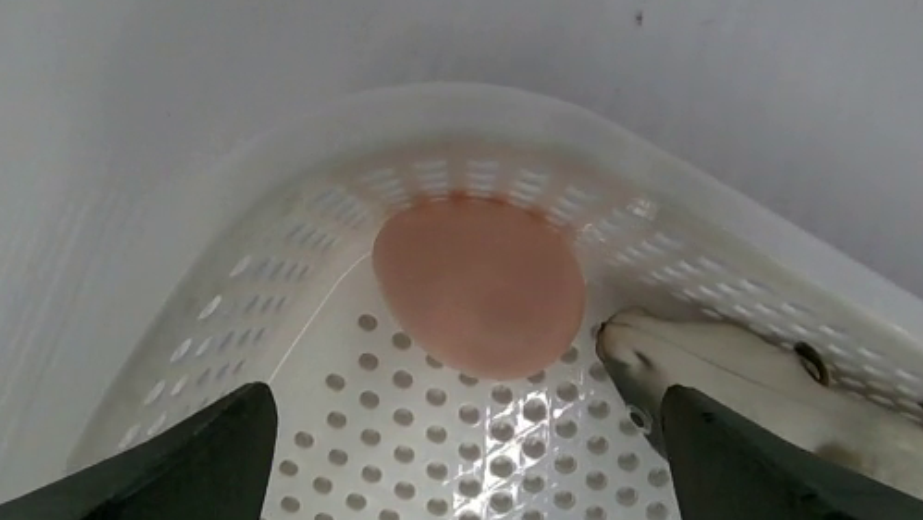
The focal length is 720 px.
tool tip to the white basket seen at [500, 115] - 84 mm
